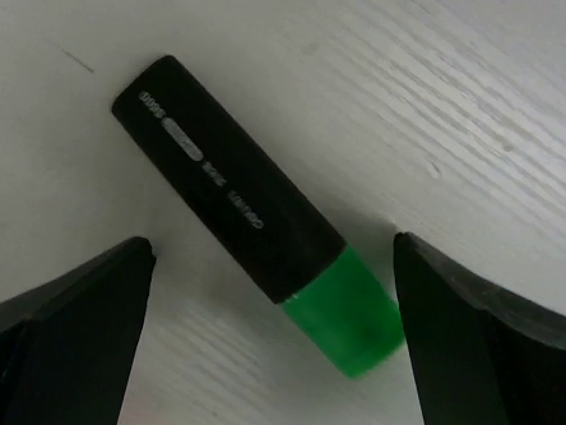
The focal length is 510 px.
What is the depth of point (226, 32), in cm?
14.3
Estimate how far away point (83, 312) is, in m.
0.101
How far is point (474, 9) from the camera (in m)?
0.142
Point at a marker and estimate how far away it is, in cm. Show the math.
Location: (279, 238)
Edges: (134, 80), (386, 356)
Size in pixels = √((386 - 134)² + (356 - 80)²) = 374 px
Actual size ≈ 10.3 cm
Depth = focal length × actual size / size in pixels = 510 × 10.3 / 374 = 14.0 cm
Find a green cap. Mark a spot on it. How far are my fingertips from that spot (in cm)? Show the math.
Where the fingertips would meet: at (271, 246), depth ≈ 14.9 cm
Green cap: at (344, 310), depth ≈ 13.9 cm
Forward = object depth - fingertip depth = 13.9 - 14.9 = -1.0 cm
Right of the fingertips ≈ 2.1 cm
Down from the fingertips ≈ 1.7 cm
Straight-line distance = √(forward² + right² + down²) = √((-1.0)² + 2.1² + 1.7²) = 2.9 cm
